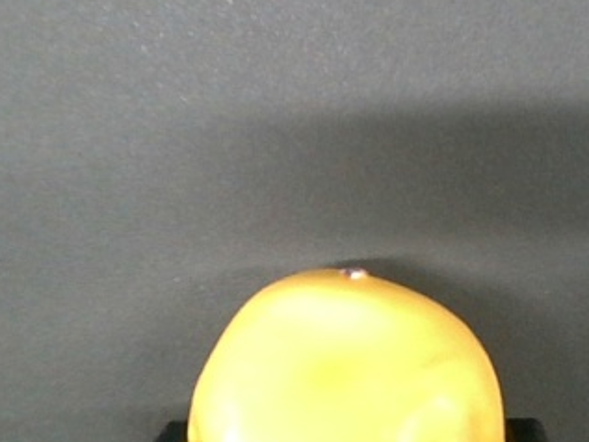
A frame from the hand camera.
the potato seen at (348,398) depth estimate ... 12.7 centimeters
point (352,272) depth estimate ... 15.4 centimeters
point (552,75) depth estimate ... 14.4 centimeters
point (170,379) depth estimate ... 17.2 centimeters
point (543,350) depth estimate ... 15.8 centimeters
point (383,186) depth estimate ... 15.4 centimeters
